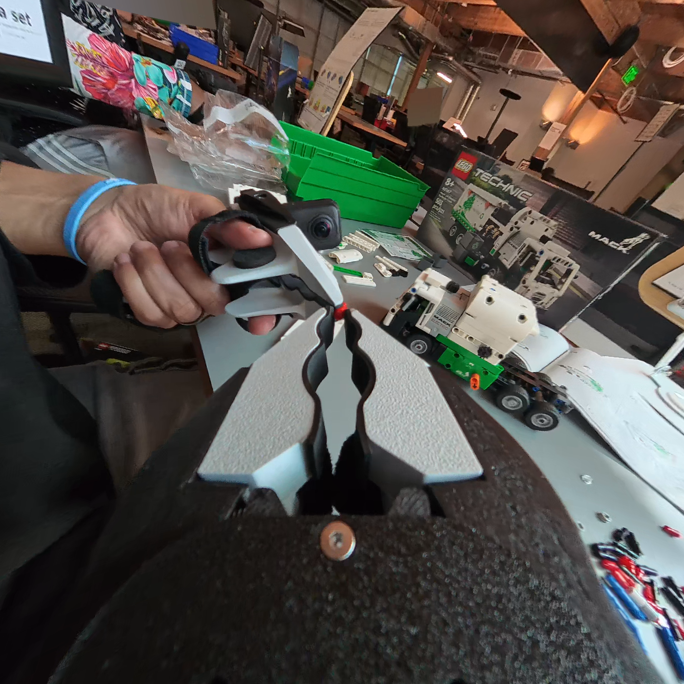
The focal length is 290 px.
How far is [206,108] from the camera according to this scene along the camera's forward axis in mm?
531

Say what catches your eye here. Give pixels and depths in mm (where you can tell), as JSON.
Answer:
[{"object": "small red peg", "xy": [339, 311]}, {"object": "toy truck", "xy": [471, 333], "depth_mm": 281}, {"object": "grey table", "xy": [237, 344], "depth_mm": 253}]

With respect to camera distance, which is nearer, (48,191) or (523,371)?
(48,191)

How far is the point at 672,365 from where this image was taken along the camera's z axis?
1132mm

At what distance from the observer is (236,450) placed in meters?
0.07

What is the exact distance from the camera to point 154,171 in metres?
0.45

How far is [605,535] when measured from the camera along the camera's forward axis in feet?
0.76

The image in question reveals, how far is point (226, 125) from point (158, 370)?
0.44 meters

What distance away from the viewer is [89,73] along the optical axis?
532mm

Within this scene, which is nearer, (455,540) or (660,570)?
(455,540)

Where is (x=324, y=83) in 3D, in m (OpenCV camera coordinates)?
(-0.066, -0.999, 1.113)

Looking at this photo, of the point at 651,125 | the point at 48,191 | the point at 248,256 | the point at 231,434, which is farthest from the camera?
the point at 651,125

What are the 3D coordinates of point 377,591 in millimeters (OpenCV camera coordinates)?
(5, 38, 44)

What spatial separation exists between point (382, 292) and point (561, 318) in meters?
0.32

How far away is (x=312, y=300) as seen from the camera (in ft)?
0.57

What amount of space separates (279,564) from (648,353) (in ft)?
5.26

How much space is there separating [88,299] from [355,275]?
316 millimetres

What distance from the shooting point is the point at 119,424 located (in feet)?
1.03
